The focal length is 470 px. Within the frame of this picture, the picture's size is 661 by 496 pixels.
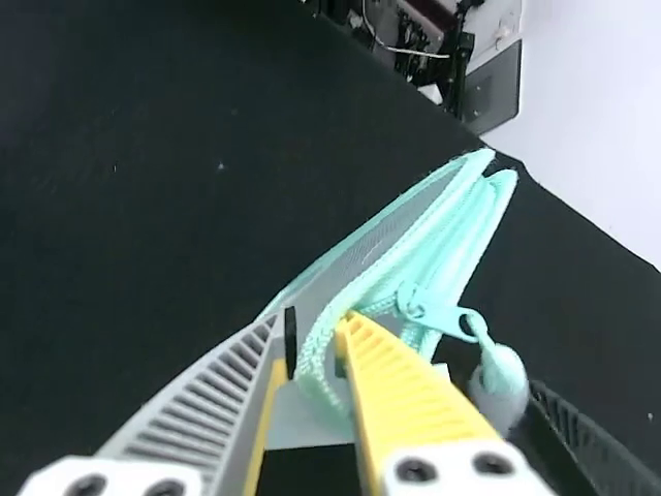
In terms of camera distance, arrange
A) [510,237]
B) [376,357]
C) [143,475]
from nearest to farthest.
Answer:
1. [143,475]
2. [376,357]
3. [510,237]

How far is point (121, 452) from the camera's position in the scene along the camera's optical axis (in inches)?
3.17

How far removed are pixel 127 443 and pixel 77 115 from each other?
25.4 cm

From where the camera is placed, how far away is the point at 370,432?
0.286 feet

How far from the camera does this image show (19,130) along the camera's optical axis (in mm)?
264

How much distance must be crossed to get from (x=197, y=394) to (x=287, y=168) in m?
0.27

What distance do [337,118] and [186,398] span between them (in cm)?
32.1

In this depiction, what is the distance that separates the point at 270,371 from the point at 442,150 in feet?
1.16

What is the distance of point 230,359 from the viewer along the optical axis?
0.359ft

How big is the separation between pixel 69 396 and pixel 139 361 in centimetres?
3.8

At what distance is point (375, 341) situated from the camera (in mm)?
115

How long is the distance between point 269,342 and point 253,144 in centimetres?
24.5

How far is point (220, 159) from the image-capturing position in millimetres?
321

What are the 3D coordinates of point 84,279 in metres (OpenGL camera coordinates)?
(-0.133, -0.021, -0.266)

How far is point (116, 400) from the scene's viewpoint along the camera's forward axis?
26.1 cm

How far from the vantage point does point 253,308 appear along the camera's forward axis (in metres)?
0.31

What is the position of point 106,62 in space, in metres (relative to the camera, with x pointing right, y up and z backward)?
(-0.134, 0.113, -0.297)

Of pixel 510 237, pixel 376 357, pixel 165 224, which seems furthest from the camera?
pixel 510 237

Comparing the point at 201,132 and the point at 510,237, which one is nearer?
the point at 201,132

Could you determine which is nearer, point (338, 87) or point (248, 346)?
point (248, 346)

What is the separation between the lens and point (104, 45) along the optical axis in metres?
0.30

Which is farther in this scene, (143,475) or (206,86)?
(206,86)

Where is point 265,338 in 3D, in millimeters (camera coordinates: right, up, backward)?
(-14, -25, -122)
